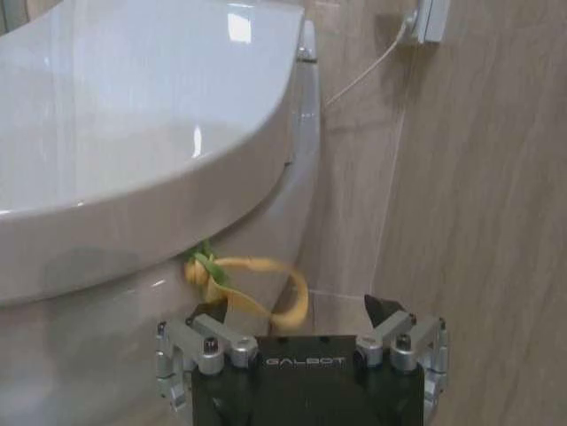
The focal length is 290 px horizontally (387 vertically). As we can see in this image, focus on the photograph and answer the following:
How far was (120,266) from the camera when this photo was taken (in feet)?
0.518

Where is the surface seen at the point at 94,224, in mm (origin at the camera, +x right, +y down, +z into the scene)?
(-98, 2, 145)

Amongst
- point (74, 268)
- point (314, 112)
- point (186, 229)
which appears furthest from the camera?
point (314, 112)

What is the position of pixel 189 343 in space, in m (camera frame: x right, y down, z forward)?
(-0.043, 0.041, 0.126)

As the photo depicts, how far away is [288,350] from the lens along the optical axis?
130 mm

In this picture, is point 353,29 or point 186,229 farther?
point 353,29

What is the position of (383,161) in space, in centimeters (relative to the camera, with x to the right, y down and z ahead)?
(25.0, -10.9, 72.9)

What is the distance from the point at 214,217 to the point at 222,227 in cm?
1.2

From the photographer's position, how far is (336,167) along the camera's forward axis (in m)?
0.749

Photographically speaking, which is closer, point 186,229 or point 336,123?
point 186,229

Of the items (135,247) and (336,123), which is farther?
(336,123)

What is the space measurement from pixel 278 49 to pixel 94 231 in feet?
0.925

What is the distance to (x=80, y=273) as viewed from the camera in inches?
5.70

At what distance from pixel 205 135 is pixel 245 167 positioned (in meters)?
0.037

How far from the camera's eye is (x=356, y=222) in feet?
2.520

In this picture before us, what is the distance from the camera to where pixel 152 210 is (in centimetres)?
16.6

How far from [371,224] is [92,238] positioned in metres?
0.703

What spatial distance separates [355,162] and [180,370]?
66.0cm

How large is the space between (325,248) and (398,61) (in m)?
0.397

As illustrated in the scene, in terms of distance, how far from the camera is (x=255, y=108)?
0.258 metres

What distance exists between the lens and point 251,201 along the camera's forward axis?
25.0 cm

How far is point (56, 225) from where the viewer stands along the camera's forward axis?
0.135m

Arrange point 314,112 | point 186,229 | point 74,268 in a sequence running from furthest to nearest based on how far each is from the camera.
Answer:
point 314,112 → point 186,229 → point 74,268
